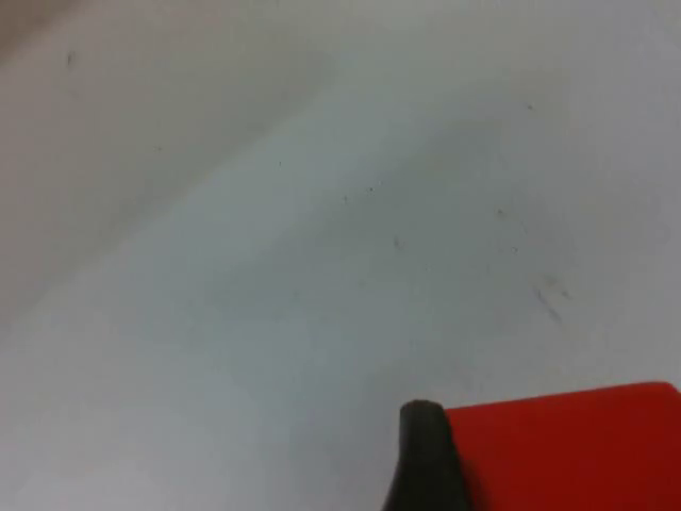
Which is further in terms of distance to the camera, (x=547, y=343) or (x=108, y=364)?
(x=547, y=343)

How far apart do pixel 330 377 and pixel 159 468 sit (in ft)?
0.310

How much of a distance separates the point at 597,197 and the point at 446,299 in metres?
0.108

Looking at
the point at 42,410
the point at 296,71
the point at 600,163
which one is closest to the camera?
the point at 42,410

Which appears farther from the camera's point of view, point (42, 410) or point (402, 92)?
point (402, 92)

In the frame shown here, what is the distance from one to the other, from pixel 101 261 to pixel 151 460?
0.329 feet

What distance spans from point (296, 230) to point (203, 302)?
60 millimetres

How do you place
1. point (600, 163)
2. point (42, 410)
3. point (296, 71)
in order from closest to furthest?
point (42, 410)
point (296, 71)
point (600, 163)

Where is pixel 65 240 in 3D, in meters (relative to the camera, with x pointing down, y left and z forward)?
(-0.017, 0.133, 0.318)

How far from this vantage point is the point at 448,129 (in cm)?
35.8

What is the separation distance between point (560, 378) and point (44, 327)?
0.268 metres

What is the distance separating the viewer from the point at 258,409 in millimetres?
328

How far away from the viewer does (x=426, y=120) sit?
35.6 cm

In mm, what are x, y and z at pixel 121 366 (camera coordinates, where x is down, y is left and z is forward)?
(45, 106, 318)

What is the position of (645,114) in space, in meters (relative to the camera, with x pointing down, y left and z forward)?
(-0.093, -0.178, 0.381)

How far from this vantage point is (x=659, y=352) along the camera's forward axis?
37.0 cm

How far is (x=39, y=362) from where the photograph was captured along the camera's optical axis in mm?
312

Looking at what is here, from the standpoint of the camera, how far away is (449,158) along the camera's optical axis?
35.7cm

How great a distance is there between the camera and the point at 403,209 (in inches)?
13.78

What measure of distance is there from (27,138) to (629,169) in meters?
0.324

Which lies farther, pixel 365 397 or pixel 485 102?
pixel 485 102

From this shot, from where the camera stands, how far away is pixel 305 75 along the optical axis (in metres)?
0.346

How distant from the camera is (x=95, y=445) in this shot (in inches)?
12.33
